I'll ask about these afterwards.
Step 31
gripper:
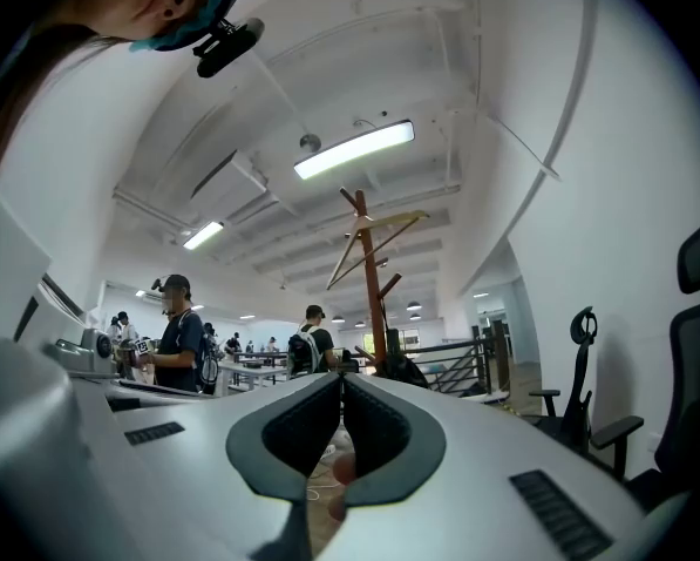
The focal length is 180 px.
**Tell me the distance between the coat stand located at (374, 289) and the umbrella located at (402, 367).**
Roughly 0.22 metres.

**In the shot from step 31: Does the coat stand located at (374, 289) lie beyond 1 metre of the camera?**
Nope.

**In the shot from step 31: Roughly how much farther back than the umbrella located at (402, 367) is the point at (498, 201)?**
Roughly 1.22 metres.

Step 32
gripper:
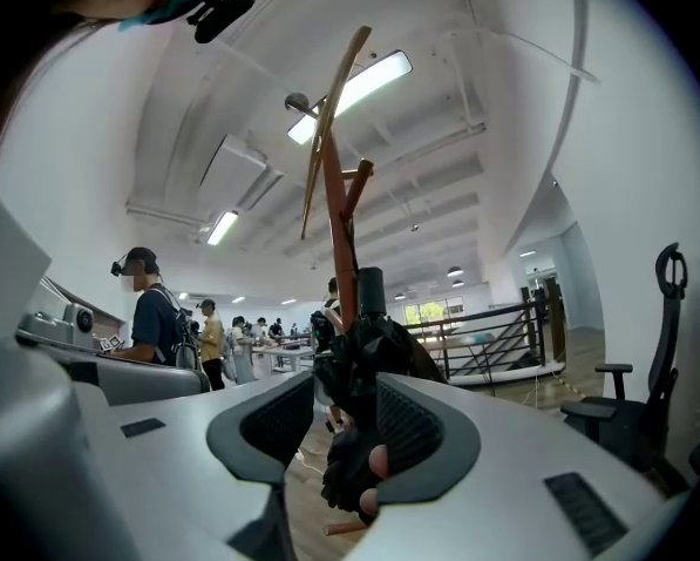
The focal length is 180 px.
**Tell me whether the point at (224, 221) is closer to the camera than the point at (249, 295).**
Yep.

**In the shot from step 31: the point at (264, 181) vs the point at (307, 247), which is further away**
The point at (307, 247).

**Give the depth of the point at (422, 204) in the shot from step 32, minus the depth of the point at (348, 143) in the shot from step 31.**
2.20 metres.

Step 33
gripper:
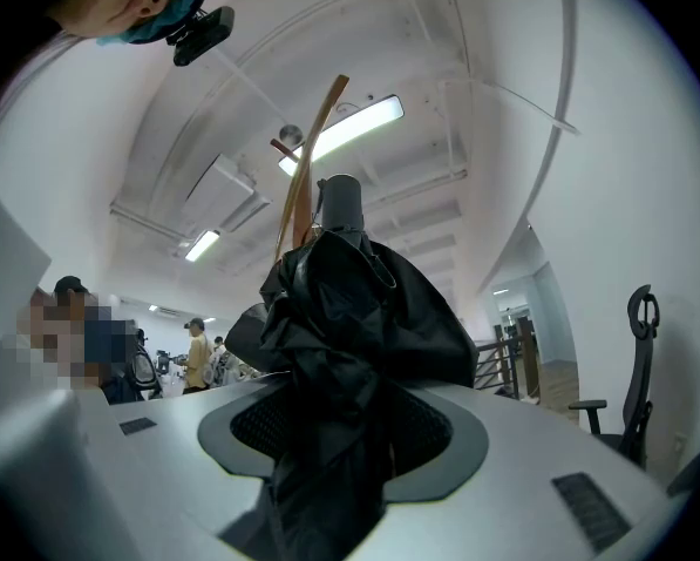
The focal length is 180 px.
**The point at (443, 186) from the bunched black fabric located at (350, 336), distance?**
Roughly 3.45 metres.

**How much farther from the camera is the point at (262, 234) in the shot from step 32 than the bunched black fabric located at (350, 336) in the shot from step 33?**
3.73 metres.

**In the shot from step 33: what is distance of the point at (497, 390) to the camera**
Roughly 2.10 metres.

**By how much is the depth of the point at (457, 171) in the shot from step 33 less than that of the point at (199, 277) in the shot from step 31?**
1.27 metres.

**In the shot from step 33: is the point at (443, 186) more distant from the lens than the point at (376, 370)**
Yep.

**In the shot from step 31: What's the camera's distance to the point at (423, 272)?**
Roughly 5.12 metres.

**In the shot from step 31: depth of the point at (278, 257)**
Roughly 4.30 metres.

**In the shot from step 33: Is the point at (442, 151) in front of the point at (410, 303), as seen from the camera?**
Nope.

